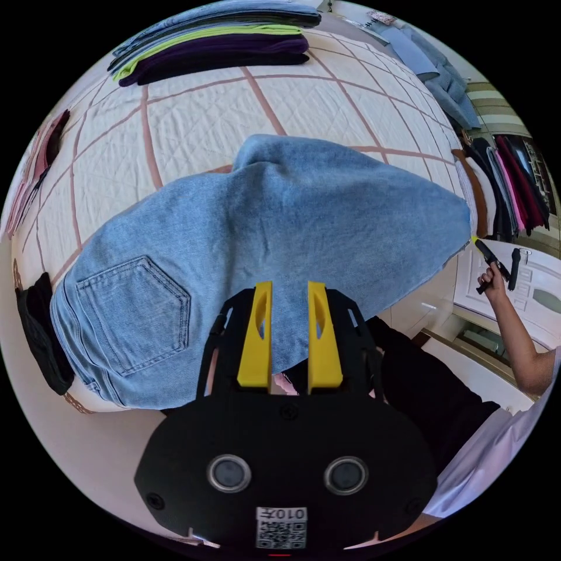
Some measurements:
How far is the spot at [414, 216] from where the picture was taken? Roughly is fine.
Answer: The camera depth at the spot at [414, 216] is 24 cm.
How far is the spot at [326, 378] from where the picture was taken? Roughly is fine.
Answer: The camera depth at the spot at [326, 378] is 6 cm.
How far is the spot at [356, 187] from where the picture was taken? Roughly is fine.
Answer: The camera depth at the spot at [356, 187] is 20 cm.
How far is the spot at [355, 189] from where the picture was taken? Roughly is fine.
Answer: The camera depth at the spot at [355, 189] is 20 cm.
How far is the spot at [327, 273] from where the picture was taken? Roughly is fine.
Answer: The camera depth at the spot at [327, 273] is 22 cm.
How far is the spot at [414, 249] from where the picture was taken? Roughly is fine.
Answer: The camera depth at the spot at [414, 249] is 26 cm.
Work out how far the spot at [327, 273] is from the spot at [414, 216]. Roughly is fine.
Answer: A string stretched from the spot at [327, 273] to the spot at [414, 216] would measure 23 cm.
